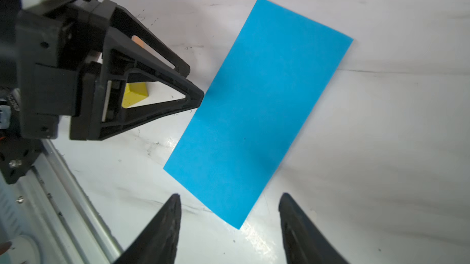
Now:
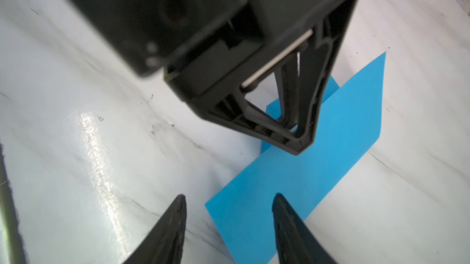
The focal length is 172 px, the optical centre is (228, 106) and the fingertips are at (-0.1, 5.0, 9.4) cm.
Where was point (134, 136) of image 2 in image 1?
[140, 162]
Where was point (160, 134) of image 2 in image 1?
[152, 153]
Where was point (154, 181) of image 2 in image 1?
[161, 184]
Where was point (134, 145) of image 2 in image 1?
[142, 167]
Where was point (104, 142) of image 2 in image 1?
[126, 173]
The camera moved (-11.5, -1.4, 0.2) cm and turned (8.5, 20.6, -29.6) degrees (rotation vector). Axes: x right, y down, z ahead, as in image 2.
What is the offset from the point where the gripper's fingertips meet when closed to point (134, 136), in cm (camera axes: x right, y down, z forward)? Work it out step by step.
Same point in image 1: (140, 162)
Lens distortion: small
Without the rotation = (140, 162) rotated by (-8.5, -20.6, 29.6) degrees = (-1, 123)
Parallax in x = -1 - 134 = -135 px
Pixels from centre = -1 - 228 = -229 px
Depth = (focal length × move right - pixels from centre × move ahead) / parallax = (172 × (-11.5) - (-229) × 0.2) / (-135) = (-1978 - (-45.8)) / (-135) = -1932.2 / (-135) = 14.3 cm
Right of the camera = (x - centre x) × depth / focal length = (134 - 228) × 14.3 / 172 = -7.8 cm
Down from the camera = (y - centre y) × depth / focal length = (136 - 106) × 14.3 / 172 = 2.5 cm
From the fingertips = (right, down, depth) - fingertips = (-7.8, 2.5, 14.3) - (-0.1, 5.0, 9.4) = (-7.7, -2.5, 4.9) cm
If I closed now, would that point be between the fingertips? no
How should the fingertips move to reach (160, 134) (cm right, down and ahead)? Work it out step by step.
Same point in image 1: (152, 153)
Lens distortion: small
Without the rotation = (152, 153) rotated by (-8.5, -20.6, 29.6) degrees = (28, 120)
Parallax in x = 28 - 160 = -132 px
Pixels from centre = 28 - 228 = -200 px
Depth = (focal length × move right - pixels from centre × move ahead) / parallax = (172 × (-11.5) - (-200) × 0.2) / (-132) = (-1978 - (-40)) / (-132) = -1938 / (-132) = 14.7 cm
Right of the camera ≈ -5.9 cm
Down from the camera ≈ 2.2 cm
From the fingertips = (right, down, depth) - fingertips = (-5.9, 2.2, 14.7) - (-0.1, 5.0, 9.4) = (-5.8, -2.8, 5.3) cm
If I closed now, would that point be between the fingertips? no
